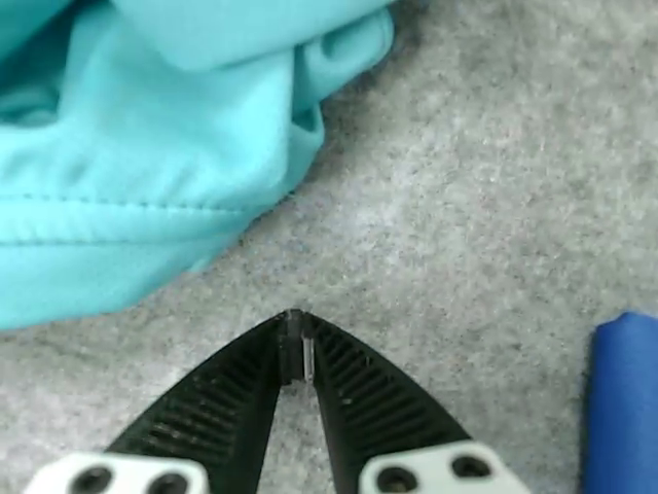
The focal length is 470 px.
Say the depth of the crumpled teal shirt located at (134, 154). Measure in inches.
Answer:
3.1 inches.
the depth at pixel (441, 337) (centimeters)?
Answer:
12.1 centimeters.
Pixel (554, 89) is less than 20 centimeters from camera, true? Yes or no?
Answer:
Yes.
